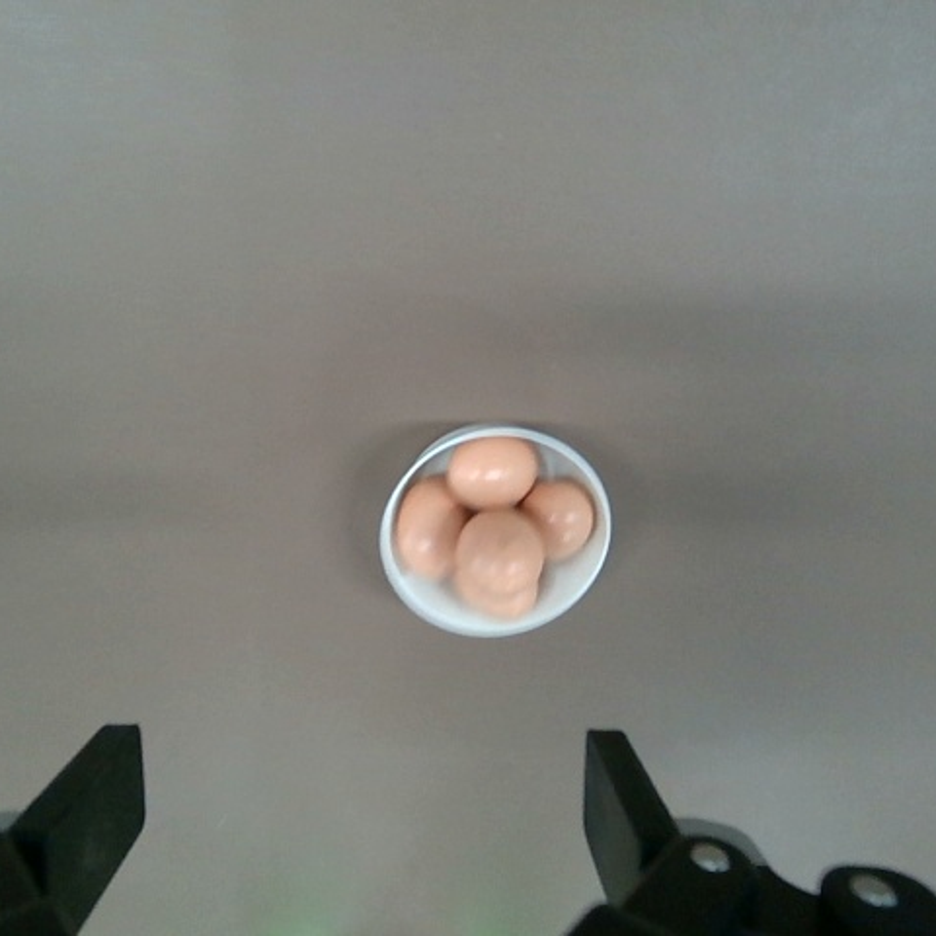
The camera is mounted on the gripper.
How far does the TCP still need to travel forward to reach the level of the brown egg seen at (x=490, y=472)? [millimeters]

~217 mm

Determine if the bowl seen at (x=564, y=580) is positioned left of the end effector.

No

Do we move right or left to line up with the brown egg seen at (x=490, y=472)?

Right

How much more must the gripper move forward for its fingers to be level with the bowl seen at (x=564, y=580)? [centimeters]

~24.2 cm

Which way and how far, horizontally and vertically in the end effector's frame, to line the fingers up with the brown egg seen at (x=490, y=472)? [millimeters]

48 mm right, 34 mm up

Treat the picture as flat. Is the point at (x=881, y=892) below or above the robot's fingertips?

Below

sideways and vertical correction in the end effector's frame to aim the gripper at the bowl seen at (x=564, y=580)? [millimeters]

91 mm right, 27 mm down

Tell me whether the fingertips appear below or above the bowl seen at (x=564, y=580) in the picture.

Below

